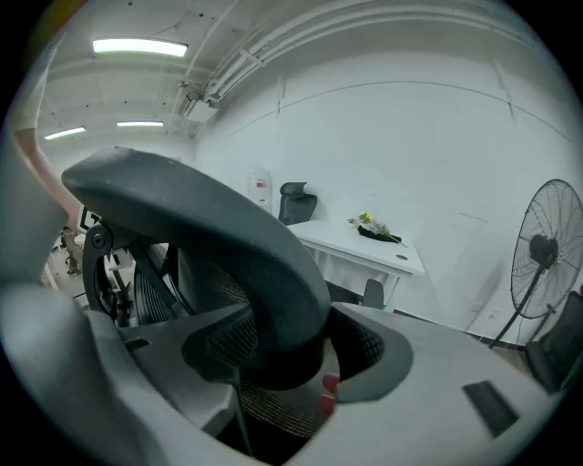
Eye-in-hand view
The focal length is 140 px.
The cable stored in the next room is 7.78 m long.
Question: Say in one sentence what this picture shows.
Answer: A wide-angle view of a white-walled office, with part of a dark chair close to the camera and a white table and a fan further back.

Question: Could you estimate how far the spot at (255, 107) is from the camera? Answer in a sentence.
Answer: Its depth is about 181 cm.

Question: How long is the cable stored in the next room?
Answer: 7.78 m

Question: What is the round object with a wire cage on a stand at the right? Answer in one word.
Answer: Fan

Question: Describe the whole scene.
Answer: A fisheye camera looks across an indoor workspace with white walls, exposed pipes and strip lights on the ceiling. A dark, curved chair part fills much of the foreground, with pale gripper parts around the lower edge. Behind it are a white table with a dark dish of greenery and yellow flowers, a dark office chair and a large fan.

